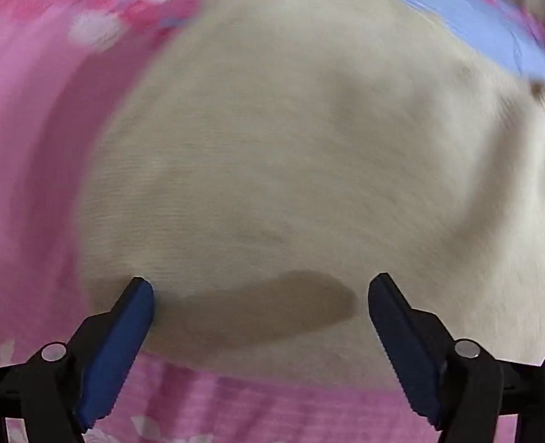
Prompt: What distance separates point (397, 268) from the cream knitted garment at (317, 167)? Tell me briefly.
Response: Around 5.7cm.

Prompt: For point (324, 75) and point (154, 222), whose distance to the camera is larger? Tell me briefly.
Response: Point (324, 75) is the farther one.

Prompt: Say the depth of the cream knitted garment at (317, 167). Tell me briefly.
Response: 15.1cm from the camera.

